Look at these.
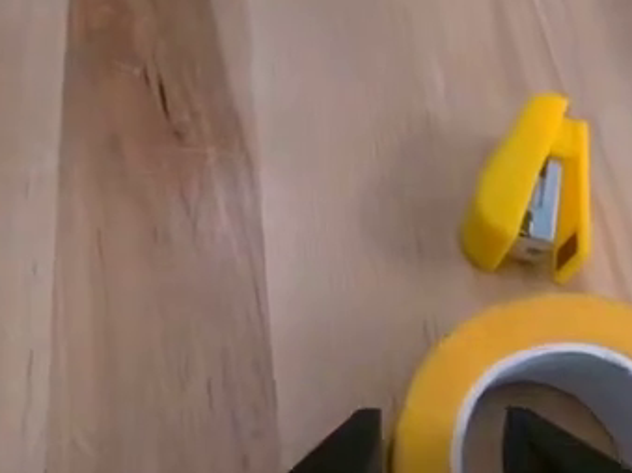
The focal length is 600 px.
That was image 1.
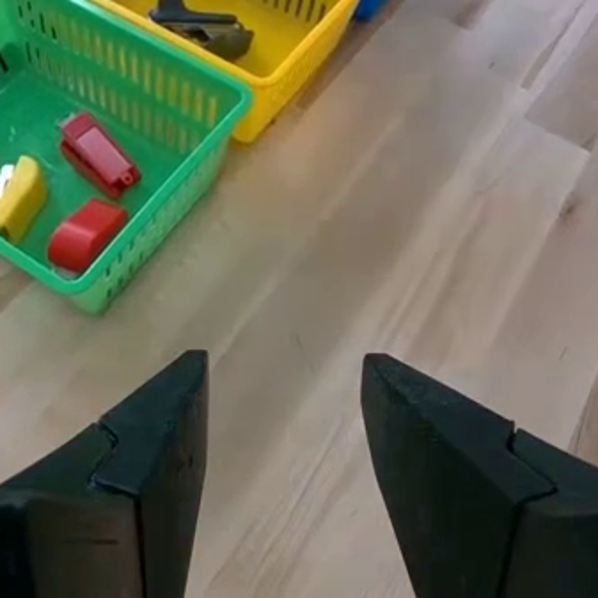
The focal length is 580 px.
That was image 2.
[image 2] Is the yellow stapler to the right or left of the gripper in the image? left
